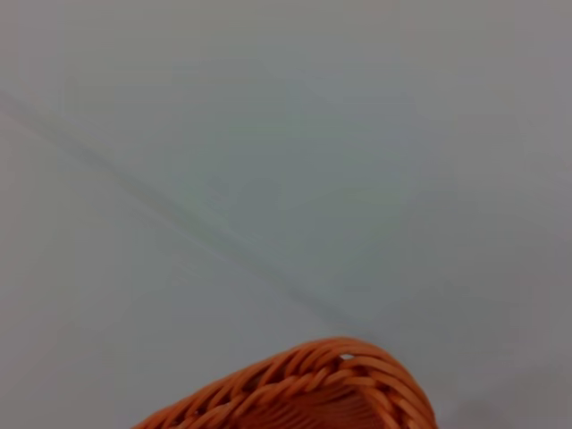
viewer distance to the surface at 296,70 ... 0.327 meters.
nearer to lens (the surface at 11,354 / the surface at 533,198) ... The surface at 533,198.
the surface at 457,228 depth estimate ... 0.319 meters.
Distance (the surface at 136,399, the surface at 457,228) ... 0.231 meters.
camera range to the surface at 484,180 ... 0.316 meters.
